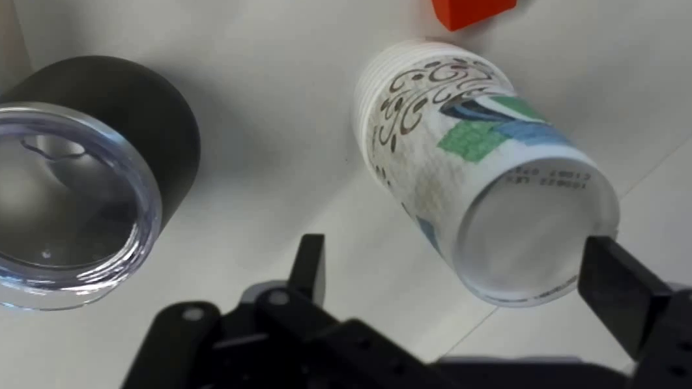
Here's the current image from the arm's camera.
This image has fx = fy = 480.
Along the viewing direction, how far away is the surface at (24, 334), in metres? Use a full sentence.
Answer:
The surface at (24, 334) is at a depth of 0.341 metres.
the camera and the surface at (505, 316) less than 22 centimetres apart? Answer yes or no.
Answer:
No.
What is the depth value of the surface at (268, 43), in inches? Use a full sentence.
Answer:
In this image, the depth of the surface at (268, 43) is roughly 10.9 inches.
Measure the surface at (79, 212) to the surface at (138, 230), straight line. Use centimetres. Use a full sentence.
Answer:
The segment joining the surface at (79, 212) and the surface at (138, 230) has a length of 2.3 centimetres.
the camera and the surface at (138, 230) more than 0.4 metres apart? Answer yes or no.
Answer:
No.
